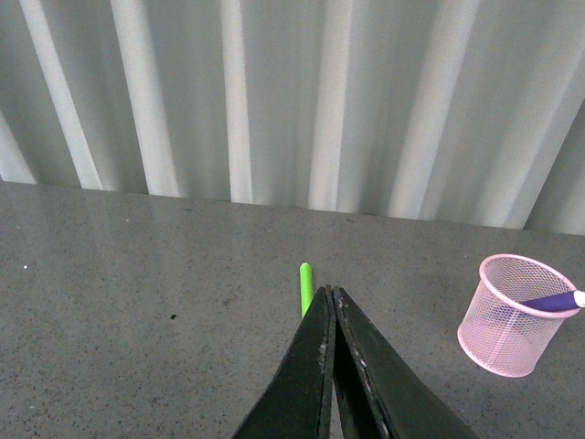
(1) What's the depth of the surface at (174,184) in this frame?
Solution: Approx. 26.3 inches
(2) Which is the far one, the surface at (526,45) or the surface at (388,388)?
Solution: The surface at (526,45)
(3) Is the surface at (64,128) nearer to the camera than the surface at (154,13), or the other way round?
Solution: The surface at (154,13)
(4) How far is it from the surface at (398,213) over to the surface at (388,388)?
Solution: Approx. 24.5 inches
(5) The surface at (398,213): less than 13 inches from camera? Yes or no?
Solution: No
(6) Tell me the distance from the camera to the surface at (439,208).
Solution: Approx. 26.1 inches
